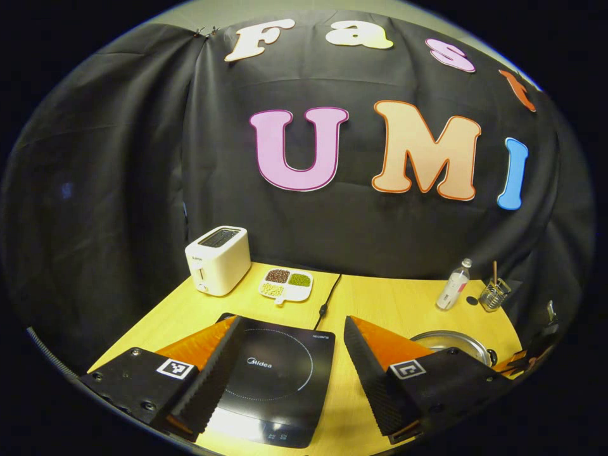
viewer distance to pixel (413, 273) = 60.5 centimeters
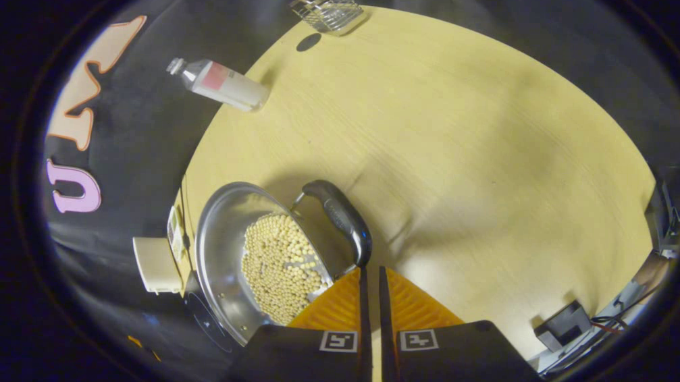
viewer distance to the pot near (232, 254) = 29.0 centimeters
